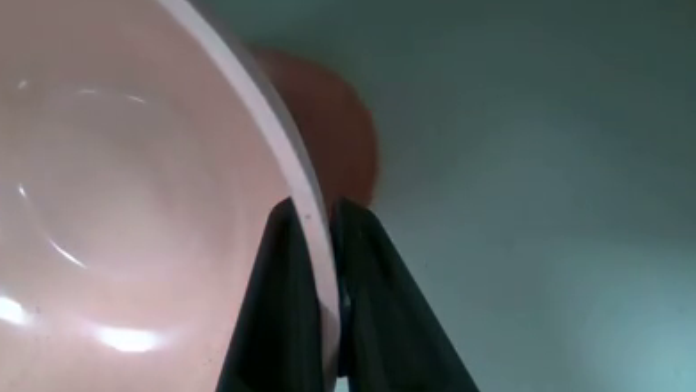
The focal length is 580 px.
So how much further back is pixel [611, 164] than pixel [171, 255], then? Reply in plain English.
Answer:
Pixel [611, 164] sits 10.5 cm further back.
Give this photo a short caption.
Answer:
Gripper holding a dish by its rim
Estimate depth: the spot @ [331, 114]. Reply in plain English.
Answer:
I'd say 29.1 cm.
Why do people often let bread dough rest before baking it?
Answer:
Resting gives the yeast time to make gas, so the dough rises and the bread turns out lighter.
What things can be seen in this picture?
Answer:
A pale pink dish, two black gripper fingers, and a reddish-brown rounded object partly hidden behind the rim, over a plain greenish-grey surface.
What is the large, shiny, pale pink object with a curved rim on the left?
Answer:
A bowl or similar dish
